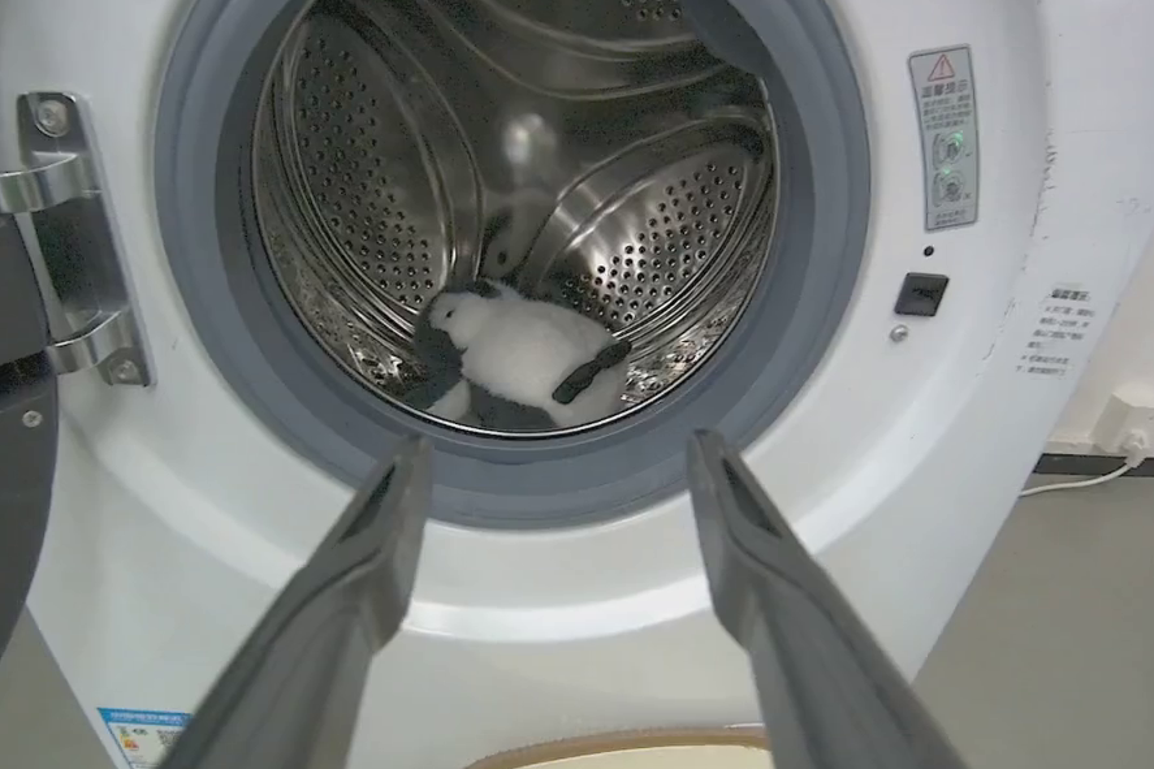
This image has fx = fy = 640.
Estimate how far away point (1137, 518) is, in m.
0.962
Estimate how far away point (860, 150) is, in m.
0.283
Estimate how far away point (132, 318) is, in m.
0.313
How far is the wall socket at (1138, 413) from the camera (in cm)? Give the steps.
Actual span ≈ 12.1 cm
Edges: (1117, 453), (1153, 387)
Apparent span = √((1153 - 1117)² + (453 - 387)²) = 75 px
Depth = focal length × actual span / apparent span = 640 × 12.1 / 75 = 103.3 cm
